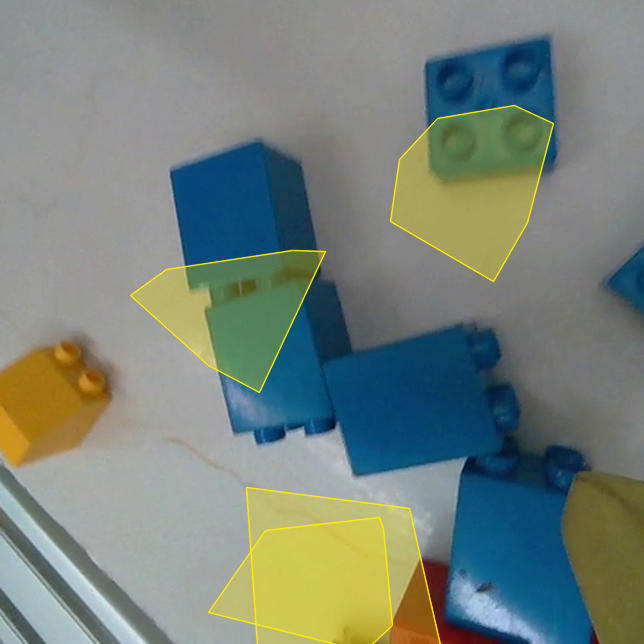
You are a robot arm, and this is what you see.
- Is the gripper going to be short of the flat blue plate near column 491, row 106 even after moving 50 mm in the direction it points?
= yes
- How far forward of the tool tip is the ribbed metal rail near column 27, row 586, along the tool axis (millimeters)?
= 91
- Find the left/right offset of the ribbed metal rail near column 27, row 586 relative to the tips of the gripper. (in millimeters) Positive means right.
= -107
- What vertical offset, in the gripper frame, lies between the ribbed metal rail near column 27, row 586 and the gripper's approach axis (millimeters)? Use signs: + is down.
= 149
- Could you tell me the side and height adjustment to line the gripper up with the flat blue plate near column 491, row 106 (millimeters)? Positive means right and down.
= 55, -49
